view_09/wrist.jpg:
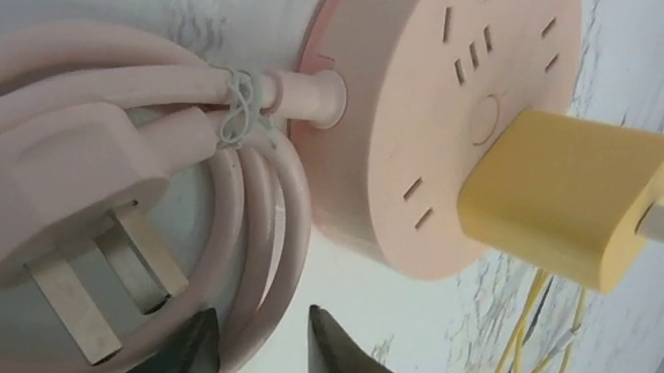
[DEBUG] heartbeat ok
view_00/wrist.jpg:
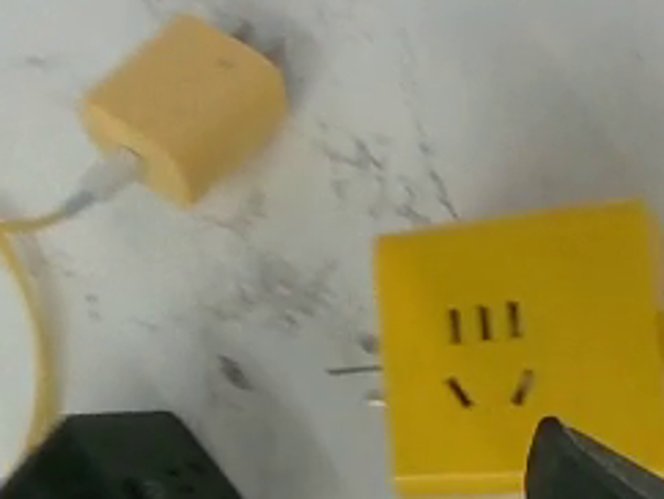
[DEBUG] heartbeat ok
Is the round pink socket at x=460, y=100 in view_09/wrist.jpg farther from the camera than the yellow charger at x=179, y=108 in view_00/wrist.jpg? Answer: no
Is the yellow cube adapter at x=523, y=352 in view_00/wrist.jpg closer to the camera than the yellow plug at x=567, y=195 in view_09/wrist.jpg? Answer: no
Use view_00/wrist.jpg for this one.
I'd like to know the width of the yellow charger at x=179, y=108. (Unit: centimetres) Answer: 4.8 centimeters
